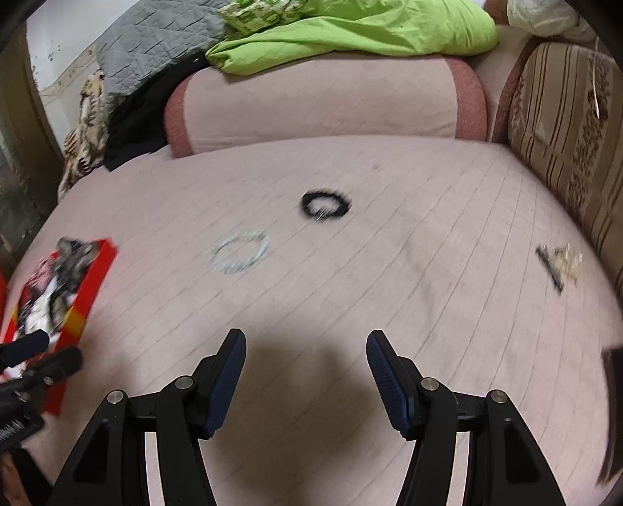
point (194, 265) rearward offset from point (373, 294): 1.9 inches.
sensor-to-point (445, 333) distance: 6.8 inches.
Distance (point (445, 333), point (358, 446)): 4.3 inches.
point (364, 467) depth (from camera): 4.5 inches.
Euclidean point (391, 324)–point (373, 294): 1.3 inches.
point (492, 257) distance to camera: 8.5 inches.
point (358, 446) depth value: 4.9 inches.
